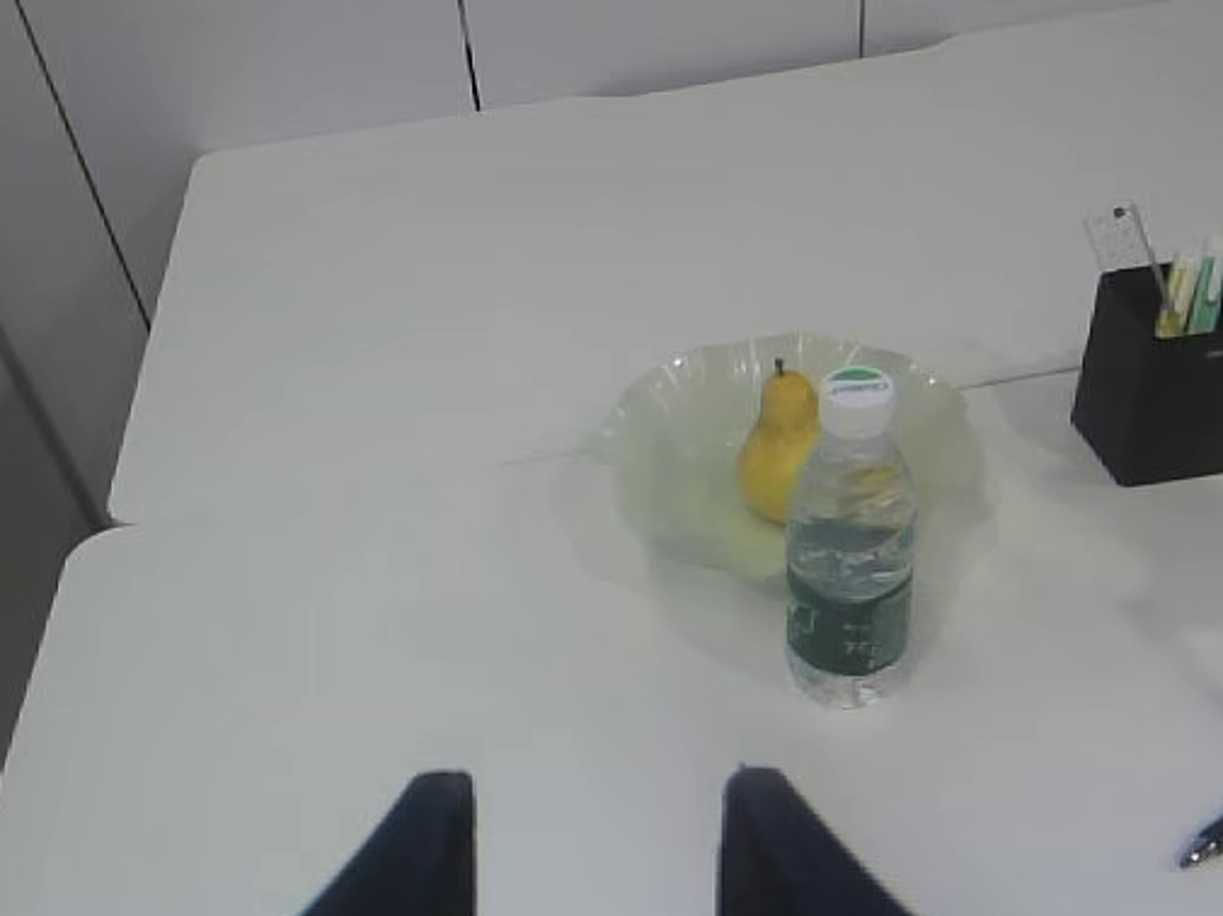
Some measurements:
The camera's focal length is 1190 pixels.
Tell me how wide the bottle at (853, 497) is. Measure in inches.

2.2

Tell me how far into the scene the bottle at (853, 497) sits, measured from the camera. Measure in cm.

52.4

